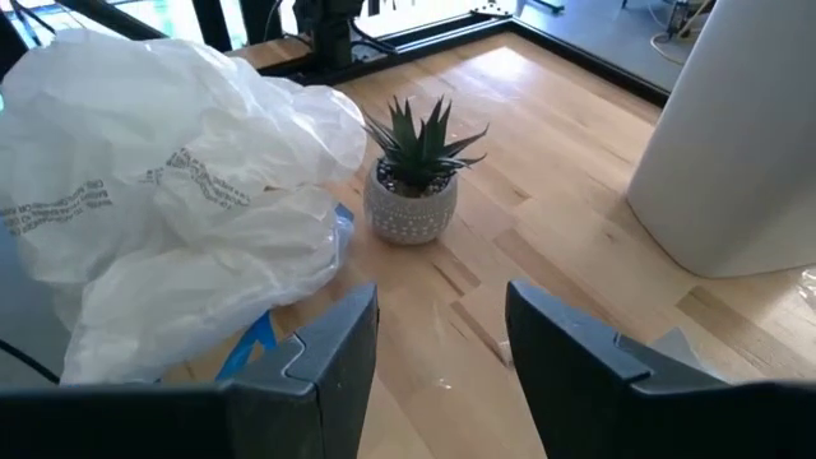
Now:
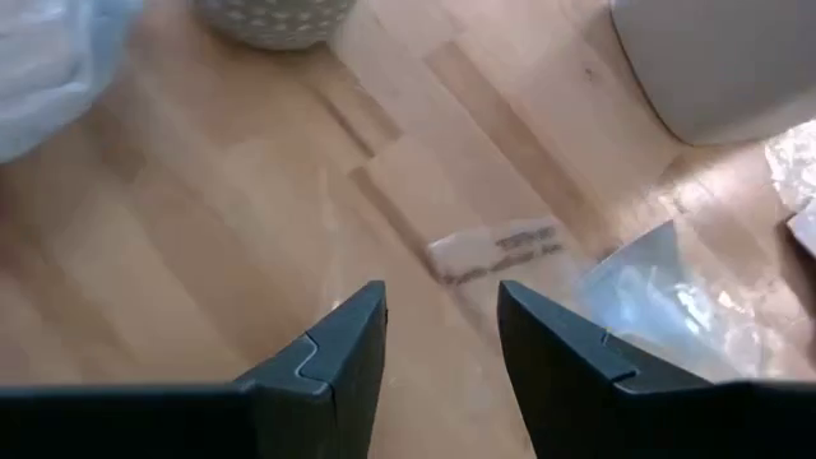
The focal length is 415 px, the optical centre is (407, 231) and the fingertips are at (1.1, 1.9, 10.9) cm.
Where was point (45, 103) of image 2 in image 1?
[323, 273]
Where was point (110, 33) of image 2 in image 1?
[343, 244]
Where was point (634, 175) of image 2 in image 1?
[654, 299]
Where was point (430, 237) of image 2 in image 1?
[498, 339]
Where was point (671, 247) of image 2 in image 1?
[682, 344]
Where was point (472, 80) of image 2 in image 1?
[524, 250]
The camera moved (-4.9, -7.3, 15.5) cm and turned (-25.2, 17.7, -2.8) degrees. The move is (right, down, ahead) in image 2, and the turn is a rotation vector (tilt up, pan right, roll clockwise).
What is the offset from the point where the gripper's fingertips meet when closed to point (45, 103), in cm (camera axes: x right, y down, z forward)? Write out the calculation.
Match in image 1: (323, 273)
Lens distortion: small
Corrected for the turn = (323, 273) rotated by (25.2, -17.7, 2.8) degrees = (166, 67)
Shift in x = 166 - 45 = 121 px
Pixels from centre = 166 - 407 = -241 px
Depth = (focal length * move right - pixels from centre * move ahead) / shift = (415 * (-4.9) - (-241) * 15.5) / 121 = (-2033.5 - (-3735.5)) / 121 = 1702 / 121 = 14.1 cm
Right of the camera: about -12.5 cm
Down from the camera: about -4.4 cm
Offset = (right, down, depth) - fingertips = (-12.5, -4.4, 14.1) - (1.1, 1.9, 10.9) = (-13.6, -6.3, 3.2) cm
Between the fingers? no
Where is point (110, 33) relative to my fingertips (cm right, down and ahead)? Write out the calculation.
Match in image 1: (343, 244)
Lens distortion: small
Corrected for the turn = (343, 244) rotated by (25.2, -17.7, 2.8) degrees = (189, 32)
Shift in x = 189 - 110 = 79 px
Pixels from centre = 189 - 407 = -218 px
Depth = (focal length * move right - pixels from centre * move ahead) / shift = (415 * (-4.9) - (-218) * 15.5) / 79 = (-2033.5 - (-3379)) / 79 = 1345.5 / 79 = 17.0 cm
Right of the camera: about -12.3 cm
Down from the camera: about -8.3 cm
Offset = (right, down, depth) - fingertips = (-12.3, -8.3, 17.0) - (1.1, 1.9, 10.9) = (-13.4, -10.2, 6.1) cm
Between the fingers? no
